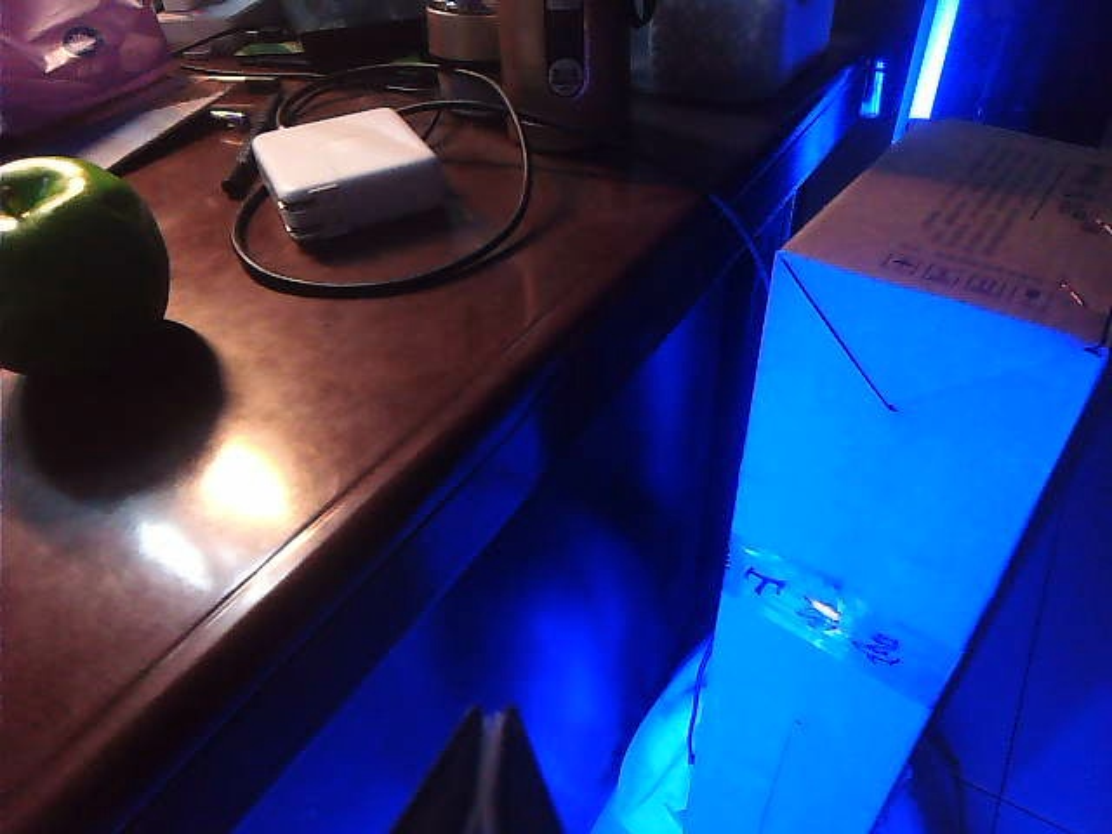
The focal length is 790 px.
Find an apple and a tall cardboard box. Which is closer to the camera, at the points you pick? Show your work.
Apple: at (79, 264), depth: about 27.7 cm
Tall cardboard box: at (921, 504), depth: about 32.4 cm
Depths: 27.7 < 32.4
Closer: apple
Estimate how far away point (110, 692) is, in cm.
20.5
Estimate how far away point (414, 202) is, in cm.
39.9
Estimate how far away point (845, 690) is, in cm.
41.3
